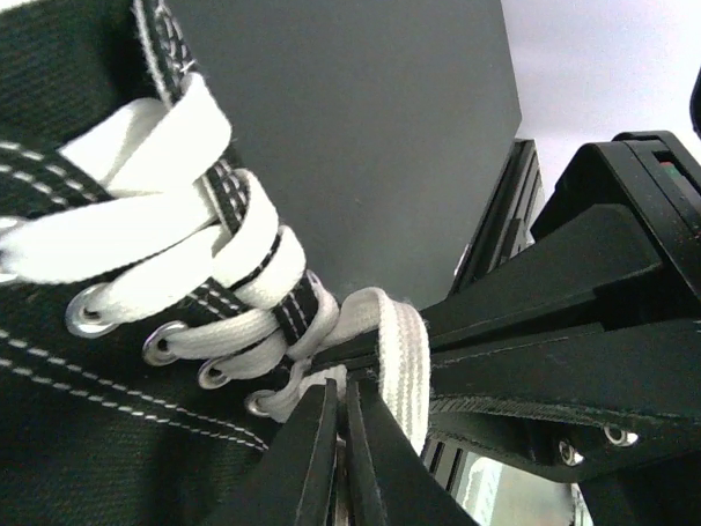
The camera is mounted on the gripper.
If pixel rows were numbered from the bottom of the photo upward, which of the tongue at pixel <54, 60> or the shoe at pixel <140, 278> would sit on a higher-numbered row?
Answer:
the tongue
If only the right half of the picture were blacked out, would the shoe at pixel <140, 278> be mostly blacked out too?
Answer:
no
